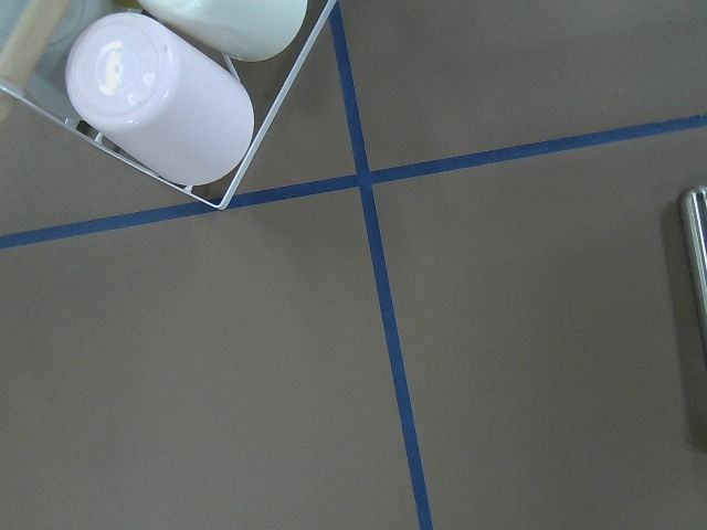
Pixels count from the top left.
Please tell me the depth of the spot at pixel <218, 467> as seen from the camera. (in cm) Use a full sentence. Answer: From where the picture was taken, the spot at pixel <218, 467> is about 38.4 centimeters away.
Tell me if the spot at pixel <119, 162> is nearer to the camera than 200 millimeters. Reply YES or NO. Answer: NO
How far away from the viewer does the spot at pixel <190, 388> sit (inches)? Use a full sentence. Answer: The camera is separated from the spot at pixel <190, 388> by 15.2 inches.
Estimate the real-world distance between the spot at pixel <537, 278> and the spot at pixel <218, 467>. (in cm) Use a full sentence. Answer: The spot at pixel <537, 278> and the spot at pixel <218, 467> sit about 27.9 centimeters from each other.
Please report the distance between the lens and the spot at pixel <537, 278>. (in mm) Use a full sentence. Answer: From where the picture was taken, the spot at pixel <537, 278> is about 389 millimeters away.
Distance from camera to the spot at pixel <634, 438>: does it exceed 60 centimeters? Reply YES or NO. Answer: NO
